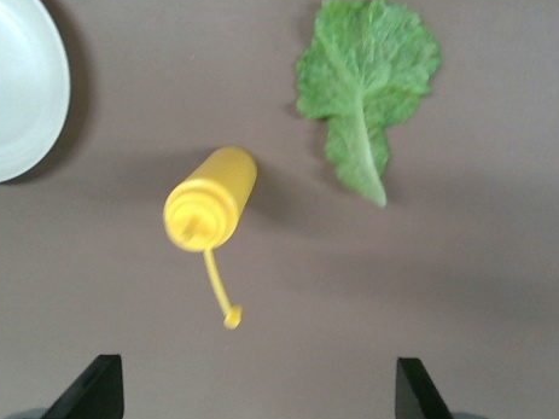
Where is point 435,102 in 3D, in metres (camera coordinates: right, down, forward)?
(0.137, -0.095, 0.405)

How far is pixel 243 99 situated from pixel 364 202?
0.15 m

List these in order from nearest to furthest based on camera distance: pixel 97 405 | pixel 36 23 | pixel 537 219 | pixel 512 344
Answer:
pixel 97 405
pixel 36 23
pixel 537 219
pixel 512 344

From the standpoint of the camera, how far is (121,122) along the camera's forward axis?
1.405 ft

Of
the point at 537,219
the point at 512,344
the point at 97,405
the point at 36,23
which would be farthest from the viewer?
the point at 512,344

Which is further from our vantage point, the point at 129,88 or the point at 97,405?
the point at 129,88

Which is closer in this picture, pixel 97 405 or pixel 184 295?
pixel 97 405

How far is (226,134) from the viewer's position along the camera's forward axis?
426 millimetres

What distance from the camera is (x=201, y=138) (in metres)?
0.43

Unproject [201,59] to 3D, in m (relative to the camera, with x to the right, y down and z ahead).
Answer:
(-0.068, -0.131, 0.407)

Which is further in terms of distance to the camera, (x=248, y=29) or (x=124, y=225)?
(x=124, y=225)

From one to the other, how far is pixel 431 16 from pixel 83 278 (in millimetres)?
412

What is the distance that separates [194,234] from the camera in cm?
29.1

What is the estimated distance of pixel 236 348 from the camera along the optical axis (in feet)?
1.62

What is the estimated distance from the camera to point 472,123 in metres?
0.41

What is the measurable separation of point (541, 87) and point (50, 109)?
0.43 metres

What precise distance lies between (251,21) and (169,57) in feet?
0.26

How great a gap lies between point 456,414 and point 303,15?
43.3 cm

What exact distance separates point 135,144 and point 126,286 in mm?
148

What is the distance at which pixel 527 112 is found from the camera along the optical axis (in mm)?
402

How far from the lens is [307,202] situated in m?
0.44

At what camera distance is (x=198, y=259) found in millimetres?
465

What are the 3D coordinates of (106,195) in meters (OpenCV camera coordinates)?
(-0.165, -0.014, 0.451)
